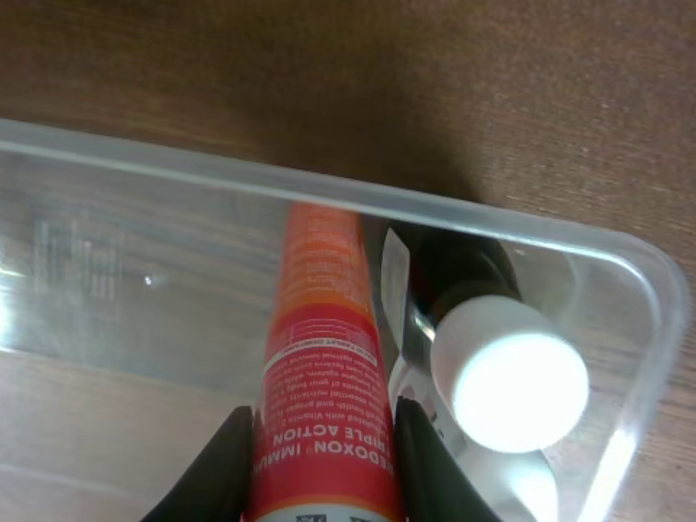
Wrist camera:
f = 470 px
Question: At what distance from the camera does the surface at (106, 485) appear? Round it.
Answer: 25 cm

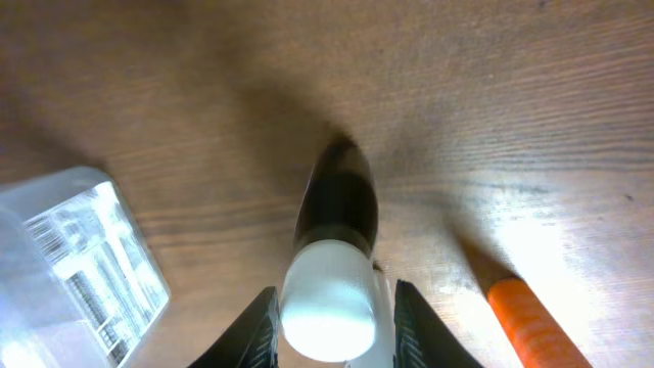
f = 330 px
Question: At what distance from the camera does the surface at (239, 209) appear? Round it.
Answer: 21 cm

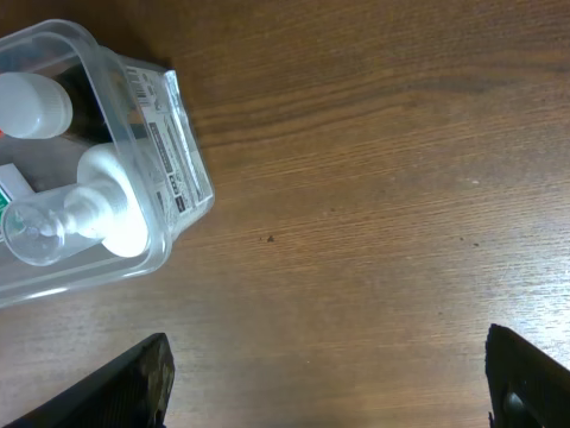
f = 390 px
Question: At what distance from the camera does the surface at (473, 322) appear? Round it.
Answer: 28 cm

